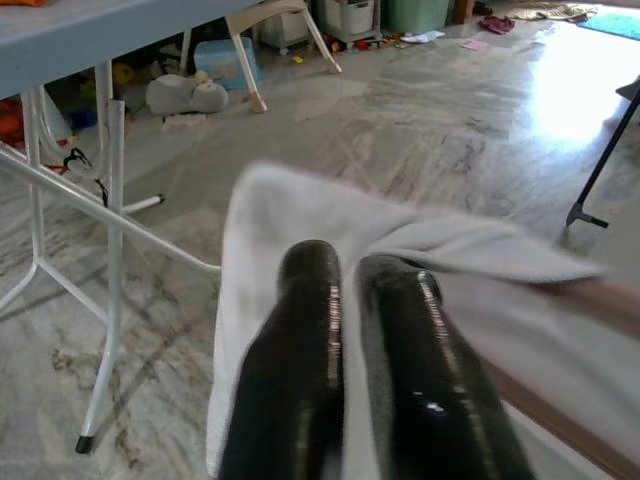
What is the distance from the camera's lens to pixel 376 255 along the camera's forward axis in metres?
0.097

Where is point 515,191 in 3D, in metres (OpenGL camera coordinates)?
(0.622, 0.153, -1.329)

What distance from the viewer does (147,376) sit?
0.928 m

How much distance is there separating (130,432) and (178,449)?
0.115 m

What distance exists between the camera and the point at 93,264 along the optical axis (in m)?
1.189

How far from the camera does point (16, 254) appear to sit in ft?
4.068

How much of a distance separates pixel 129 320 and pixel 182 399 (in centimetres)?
28.1

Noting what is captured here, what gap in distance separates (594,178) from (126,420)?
1.330 meters

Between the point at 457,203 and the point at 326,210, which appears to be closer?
the point at 326,210

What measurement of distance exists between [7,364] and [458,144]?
5.019ft

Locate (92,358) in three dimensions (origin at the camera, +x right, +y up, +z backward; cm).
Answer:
(-55.3, -28.6, -96.4)

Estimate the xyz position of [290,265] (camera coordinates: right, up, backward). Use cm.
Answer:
(-0.7, -0.6, -8.7)

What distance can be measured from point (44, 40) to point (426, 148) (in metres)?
1.318

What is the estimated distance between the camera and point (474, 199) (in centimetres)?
130.6

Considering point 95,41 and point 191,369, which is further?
point 191,369

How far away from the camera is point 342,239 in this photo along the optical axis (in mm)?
121

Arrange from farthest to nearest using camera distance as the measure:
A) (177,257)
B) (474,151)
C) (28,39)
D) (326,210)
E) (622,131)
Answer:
(474,151) → (622,131) → (177,257) → (28,39) → (326,210)

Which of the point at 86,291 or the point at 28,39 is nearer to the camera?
the point at 28,39

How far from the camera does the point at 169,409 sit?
34.32 inches

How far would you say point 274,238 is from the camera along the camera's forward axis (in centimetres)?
13.1

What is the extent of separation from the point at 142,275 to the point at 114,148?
1.699ft

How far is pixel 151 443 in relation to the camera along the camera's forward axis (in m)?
0.826

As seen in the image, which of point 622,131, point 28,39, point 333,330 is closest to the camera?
point 333,330
